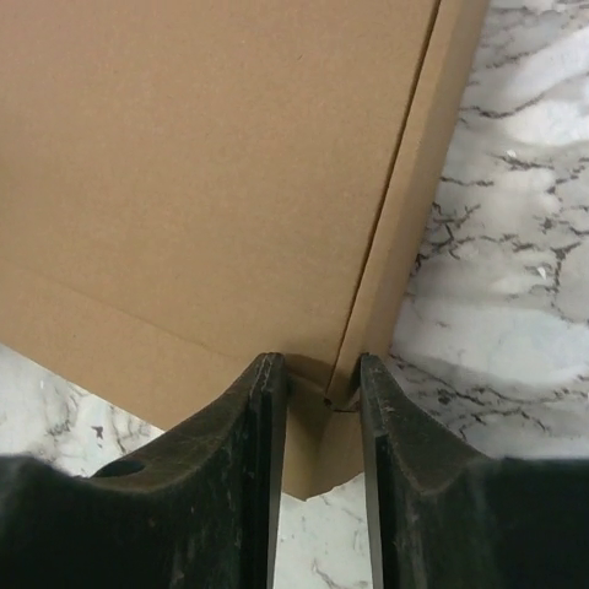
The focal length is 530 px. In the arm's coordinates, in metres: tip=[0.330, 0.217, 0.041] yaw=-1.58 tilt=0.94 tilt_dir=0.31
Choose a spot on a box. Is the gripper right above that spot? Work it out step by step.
Box: pixel (188, 146)
Going straight down, the gripper lands at: (323, 365)
Gap right in the picture ~ -0.039 m
Gap up in the picture ~ 0.064 m
Picture right, in the arm's axes = (cos(yaw), sin(yaw)) = (cos(-1.58), sin(-1.58)) = (-0.009, -1.000)
Picture up, in the arm's axes = (-sin(yaw), cos(yaw)) = (1.000, -0.009)
Move = gap right * picture right + gap up * picture up = -0.039 * (-0.009, -1.000) + 0.064 * (1.000, -0.009) = (0.064, 0.038) m
New position = tip + move = (0.330, 0.217) + (0.064, 0.038) = (0.394, 0.255) m
Distance to move = sqrt(0.064**2 + 0.038**2) = 0.074 m
Lined up (within 0.02 m)? 0.074 >= 0.02, so no
